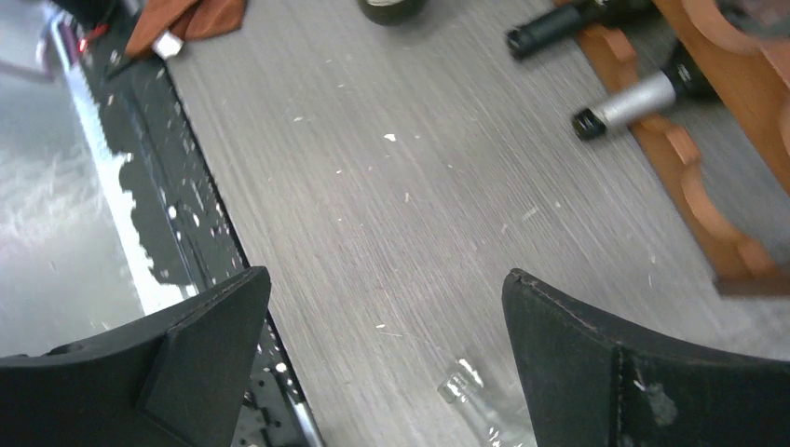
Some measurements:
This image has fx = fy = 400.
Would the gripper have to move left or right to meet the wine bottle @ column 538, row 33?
Right.

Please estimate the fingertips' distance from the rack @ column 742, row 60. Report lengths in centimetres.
23 cm.

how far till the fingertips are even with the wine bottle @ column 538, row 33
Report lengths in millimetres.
269 mm.

